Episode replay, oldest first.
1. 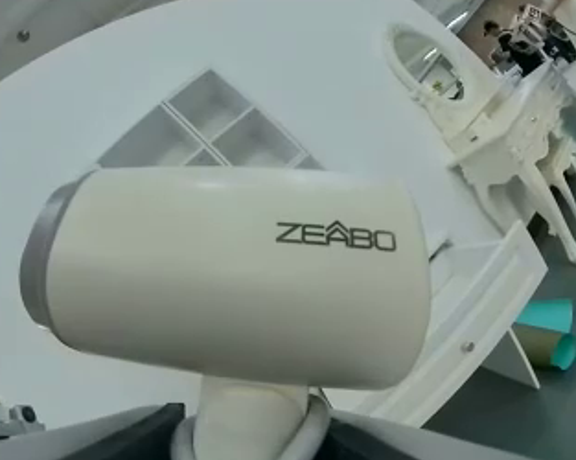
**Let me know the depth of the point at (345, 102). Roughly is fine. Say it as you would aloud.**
One hundred fifty-one centimetres.

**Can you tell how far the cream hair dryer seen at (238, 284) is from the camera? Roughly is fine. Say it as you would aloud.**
Seven centimetres.

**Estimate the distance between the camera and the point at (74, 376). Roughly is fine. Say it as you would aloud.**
One hundred nine centimetres.

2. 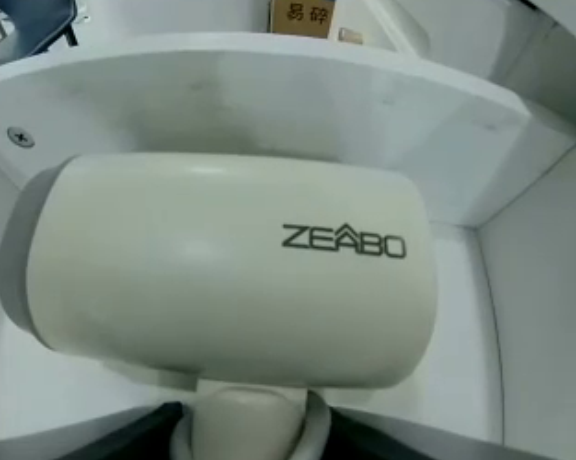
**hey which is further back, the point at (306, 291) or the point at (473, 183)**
The point at (473, 183).

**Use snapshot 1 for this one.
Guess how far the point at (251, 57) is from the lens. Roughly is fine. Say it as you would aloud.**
One hundred forty-nine centimetres.

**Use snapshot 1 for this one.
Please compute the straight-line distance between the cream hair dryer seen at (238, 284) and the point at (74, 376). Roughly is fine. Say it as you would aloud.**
One hundred sixty-nine centimetres.

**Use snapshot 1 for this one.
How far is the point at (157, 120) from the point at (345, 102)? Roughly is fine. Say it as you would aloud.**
Ninety-nine centimetres.

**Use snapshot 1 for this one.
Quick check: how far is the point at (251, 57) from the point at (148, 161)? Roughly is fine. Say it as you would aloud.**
Eighty-three centimetres.

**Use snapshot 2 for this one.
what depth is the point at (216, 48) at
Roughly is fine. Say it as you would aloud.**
Eight centimetres.

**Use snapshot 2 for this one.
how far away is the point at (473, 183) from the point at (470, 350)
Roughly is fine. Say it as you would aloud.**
Eight centimetres.

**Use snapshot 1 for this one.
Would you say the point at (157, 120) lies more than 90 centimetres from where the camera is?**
Yep.

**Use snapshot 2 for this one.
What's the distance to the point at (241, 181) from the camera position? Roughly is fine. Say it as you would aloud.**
Eight centimetres.

